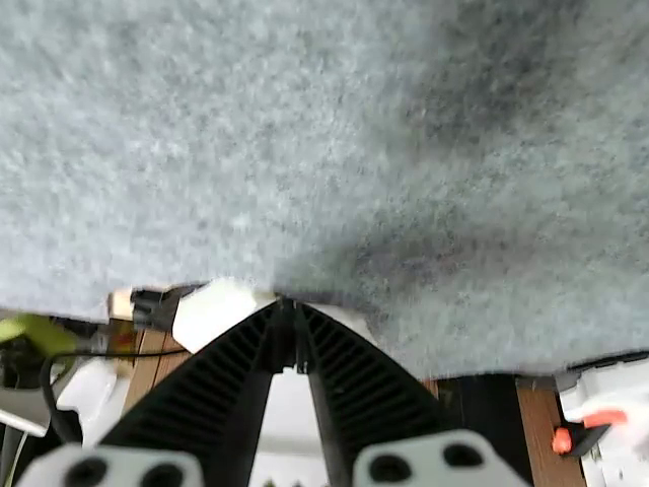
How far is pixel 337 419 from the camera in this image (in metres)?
0.084

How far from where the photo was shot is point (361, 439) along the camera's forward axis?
0.262 feet

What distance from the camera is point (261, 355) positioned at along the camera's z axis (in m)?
0.105

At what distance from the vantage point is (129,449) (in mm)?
76

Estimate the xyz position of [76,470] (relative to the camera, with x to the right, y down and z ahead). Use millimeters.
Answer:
(-36, 35, 70)

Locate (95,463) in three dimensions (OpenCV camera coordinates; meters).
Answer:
(-0.034, 0.035, 0.072)

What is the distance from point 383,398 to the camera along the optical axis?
0.294 feet

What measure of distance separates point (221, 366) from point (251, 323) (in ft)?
0.053

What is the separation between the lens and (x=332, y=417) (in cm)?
8.5

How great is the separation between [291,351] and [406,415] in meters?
0.038

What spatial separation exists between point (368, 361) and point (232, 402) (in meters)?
0.030

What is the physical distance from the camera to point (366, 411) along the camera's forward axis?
0.281 ft

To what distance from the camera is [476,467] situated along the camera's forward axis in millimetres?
71

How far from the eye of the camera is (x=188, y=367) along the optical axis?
9.8cm

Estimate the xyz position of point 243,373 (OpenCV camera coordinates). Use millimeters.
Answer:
(-15, 29, 98)

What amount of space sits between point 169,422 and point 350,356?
39mm
